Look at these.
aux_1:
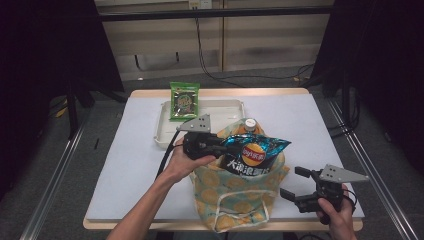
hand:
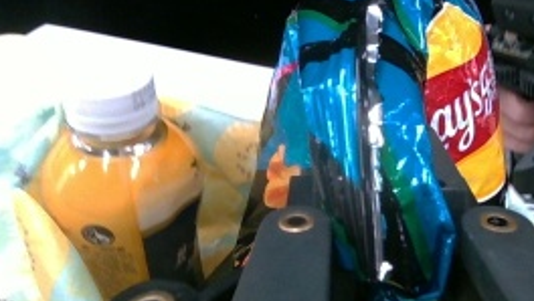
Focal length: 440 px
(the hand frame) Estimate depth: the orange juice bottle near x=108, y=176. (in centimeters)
roughly 16.4 cm

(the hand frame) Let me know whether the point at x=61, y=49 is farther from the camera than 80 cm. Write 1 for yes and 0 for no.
0

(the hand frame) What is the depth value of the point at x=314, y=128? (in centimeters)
roughly 9.1 cm

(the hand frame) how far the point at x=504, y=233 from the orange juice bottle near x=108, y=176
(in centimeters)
roughly 13.4 cm

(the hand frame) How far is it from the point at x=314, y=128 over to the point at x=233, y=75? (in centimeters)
roughly 40.8 cm

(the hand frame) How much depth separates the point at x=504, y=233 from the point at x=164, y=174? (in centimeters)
roughly 9.9 cm

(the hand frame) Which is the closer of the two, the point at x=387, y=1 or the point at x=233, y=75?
the point at x=387, y=1

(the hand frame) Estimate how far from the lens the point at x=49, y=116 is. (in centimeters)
roughly 19.8 cm

